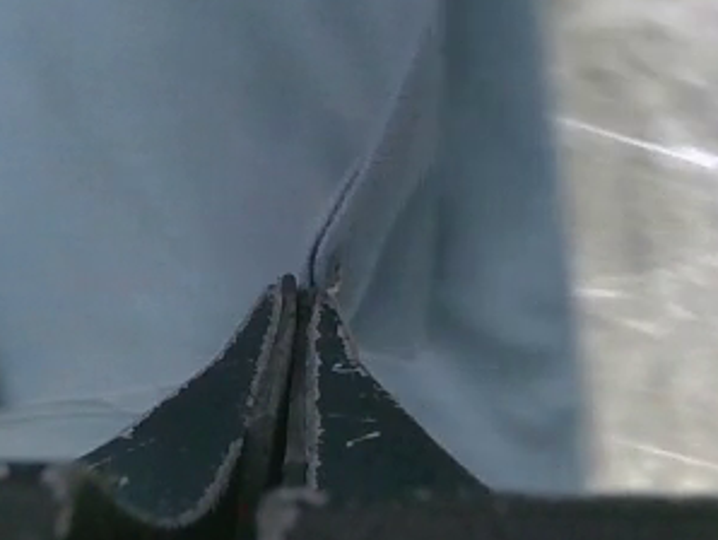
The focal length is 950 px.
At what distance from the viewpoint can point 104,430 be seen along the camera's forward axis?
229mm

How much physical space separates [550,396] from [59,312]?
114 mm

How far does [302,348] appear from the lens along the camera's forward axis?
0.12 metres

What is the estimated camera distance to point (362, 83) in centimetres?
18.9

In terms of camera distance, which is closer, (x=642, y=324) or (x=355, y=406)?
(x=355, y=406)

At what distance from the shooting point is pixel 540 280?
200mm

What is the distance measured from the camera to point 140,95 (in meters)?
0.20

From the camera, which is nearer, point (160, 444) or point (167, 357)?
point (160, 444)

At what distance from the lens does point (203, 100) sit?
19.7 centimetres

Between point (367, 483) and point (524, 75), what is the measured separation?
0.410 ft

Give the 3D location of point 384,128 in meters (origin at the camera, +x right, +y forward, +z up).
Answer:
(0.005, 0.191, 0.029)

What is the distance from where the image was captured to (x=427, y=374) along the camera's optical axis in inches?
8.18

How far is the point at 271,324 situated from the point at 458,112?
3.16 inches

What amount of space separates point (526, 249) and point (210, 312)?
72 mm

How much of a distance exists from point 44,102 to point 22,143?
0.01 metres

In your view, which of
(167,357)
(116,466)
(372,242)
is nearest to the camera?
(116,466)

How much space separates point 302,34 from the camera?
18.8 centimetres

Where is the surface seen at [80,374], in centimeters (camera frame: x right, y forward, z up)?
(-6.7, 22.6, -2.5)

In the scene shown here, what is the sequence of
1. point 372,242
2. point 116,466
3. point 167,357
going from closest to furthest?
point 116,466 < point 372,242 < point 167,357

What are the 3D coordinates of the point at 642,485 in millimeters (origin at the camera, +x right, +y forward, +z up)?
(63, 215, -48)

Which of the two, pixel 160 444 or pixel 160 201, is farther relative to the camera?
pixel 160 201

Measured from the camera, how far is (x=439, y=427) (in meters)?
0.21

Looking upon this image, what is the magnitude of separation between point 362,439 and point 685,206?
4.84 inches
